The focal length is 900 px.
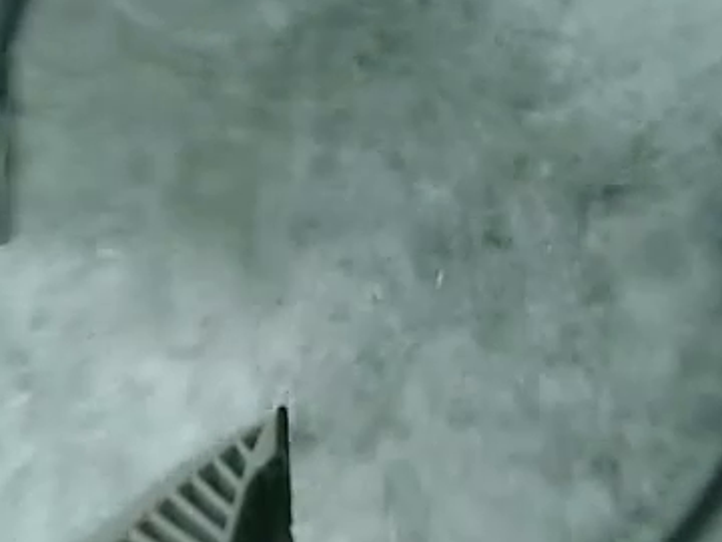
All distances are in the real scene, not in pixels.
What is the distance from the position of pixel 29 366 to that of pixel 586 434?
3.92 inches

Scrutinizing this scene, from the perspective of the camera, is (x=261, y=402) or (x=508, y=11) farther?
(x=261, y=402)

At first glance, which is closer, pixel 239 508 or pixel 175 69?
pixel 239 508

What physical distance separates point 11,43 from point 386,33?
0.061 metres

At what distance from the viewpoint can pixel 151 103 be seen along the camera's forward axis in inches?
5.85

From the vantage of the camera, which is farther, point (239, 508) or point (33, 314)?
point (33, 314)

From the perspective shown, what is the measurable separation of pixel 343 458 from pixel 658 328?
5.9cm

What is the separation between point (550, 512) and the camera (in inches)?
6.20

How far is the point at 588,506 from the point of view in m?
0.156

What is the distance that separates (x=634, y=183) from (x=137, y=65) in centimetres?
8.2

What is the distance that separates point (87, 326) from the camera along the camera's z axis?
161 mm

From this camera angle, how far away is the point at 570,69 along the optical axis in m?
0.138

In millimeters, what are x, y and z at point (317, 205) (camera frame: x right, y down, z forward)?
(-7, -11, 149)

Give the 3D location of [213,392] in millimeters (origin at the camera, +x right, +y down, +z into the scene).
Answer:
(-26, 22, 161)

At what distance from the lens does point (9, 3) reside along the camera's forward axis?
5.79 inches

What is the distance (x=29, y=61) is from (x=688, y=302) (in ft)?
0.375

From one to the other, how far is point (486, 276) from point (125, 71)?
67mm

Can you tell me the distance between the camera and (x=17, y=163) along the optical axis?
0.508 feet

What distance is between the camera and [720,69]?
0.135 meters

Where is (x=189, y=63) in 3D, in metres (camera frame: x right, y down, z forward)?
(-0.027, -0.033, 0.146)

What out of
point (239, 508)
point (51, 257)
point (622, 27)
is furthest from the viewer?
point (51, 257)

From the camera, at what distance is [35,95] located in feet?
0.496

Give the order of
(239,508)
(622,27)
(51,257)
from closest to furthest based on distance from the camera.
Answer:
1. (239,508)
2. (622,27)
3. (51,257)
